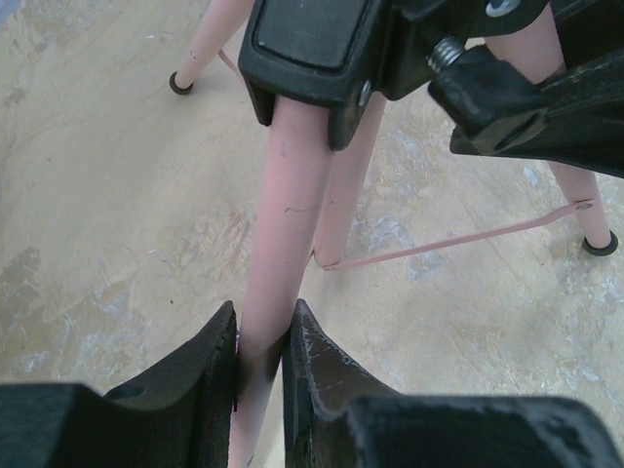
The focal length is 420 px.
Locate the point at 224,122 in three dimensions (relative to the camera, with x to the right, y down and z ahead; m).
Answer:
(-0.075, -0.095, 0.355)

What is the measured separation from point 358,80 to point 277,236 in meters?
0.038

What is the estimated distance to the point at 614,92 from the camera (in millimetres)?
92

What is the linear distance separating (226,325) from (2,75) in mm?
408

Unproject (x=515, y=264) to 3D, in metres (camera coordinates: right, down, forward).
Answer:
(0.150, 0.023, 0.318)

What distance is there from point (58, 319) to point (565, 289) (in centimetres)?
37.9

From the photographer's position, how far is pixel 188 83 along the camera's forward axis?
1.146 ft

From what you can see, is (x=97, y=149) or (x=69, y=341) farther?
(x=97, y=149)

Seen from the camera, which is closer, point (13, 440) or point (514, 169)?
point (13, 440)

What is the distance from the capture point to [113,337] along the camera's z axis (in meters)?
0.304

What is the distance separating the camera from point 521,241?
323 millimetres

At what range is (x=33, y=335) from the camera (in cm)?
30.5

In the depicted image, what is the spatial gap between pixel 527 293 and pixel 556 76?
0.246 metres

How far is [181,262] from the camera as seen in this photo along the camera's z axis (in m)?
0.321

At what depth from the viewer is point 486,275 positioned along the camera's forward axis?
31.6cm

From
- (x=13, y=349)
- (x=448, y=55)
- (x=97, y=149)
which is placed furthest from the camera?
(x=97, y=149)

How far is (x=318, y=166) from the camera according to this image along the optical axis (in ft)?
0.269
